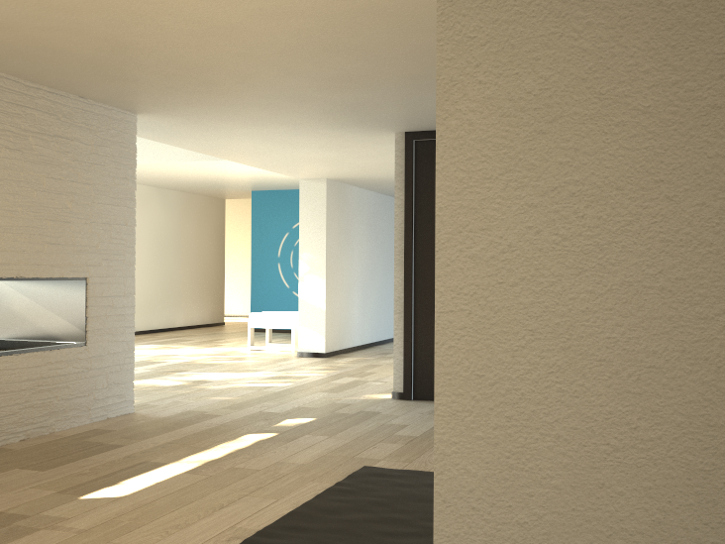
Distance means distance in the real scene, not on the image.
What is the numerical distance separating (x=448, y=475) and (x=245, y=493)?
8.12 ft

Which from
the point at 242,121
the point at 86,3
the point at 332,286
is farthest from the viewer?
the point at 332,286

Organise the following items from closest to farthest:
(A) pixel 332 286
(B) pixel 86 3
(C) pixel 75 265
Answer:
(B) pixel 86 3 → (C) pixel 75 265 → (A) pixel 332 286

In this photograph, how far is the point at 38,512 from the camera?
3.30 metres

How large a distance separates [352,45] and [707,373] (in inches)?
120

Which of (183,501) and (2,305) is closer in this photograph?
(183,501)

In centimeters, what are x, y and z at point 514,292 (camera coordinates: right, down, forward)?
(22, 3, 129)

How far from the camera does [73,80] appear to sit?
4693 mm

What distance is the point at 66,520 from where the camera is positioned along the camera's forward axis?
320 centimetres

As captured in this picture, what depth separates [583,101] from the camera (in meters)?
1.26

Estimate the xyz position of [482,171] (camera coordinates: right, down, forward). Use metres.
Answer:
(0.18, -0.15, 1.30)

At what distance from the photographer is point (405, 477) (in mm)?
3938

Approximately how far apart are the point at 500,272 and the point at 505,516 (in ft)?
1.17

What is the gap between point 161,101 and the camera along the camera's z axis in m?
5.27

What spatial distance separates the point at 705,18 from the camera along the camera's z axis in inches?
47.5

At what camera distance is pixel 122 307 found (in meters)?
5.57

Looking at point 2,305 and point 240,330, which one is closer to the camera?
point 2,305

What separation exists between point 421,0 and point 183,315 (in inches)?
440

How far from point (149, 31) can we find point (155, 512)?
78.7 inches

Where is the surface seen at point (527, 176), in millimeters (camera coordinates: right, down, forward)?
(238, -138, 1283)

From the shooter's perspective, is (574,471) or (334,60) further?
(334,60)

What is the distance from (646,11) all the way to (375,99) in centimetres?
406

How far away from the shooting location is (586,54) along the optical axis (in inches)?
49.5
